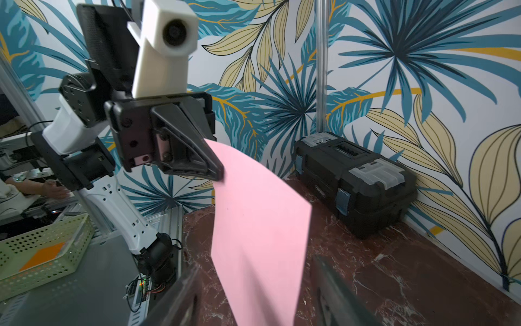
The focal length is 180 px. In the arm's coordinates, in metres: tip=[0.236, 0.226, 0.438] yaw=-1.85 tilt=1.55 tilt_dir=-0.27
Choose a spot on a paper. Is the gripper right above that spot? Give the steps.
Paper: at (247, 267)
Spot straight below the gripper: (261, 290)
Error right in the image ≈ -0.010 m
Error up in the image ≈ 0.018 m
Image right, in the arm's axes = (cos(yaw), sin(yaw)) = (cos(-1.85), sin(-1.85)) = (-0.276, -0.961)
Image up, in the arm's axes = (-sin(yaw), cos(yaw)) = (0.961, -0.276)
Move = error right * image right + error up * image up = -0.010 * (-0.276, -0.961) + 0.018 * (0.961, -0.276) = (0.020, 0.005) m
Target = tip + move = (0.236, 0.226) + (0.020, 0.005) = (0.256, 0.231) m
Length of the move = sqrt(0.020^2 + 0.005^2) = 0.021 m
Lined up (within 0.02 m)? 0.021 >= 0.02, so no
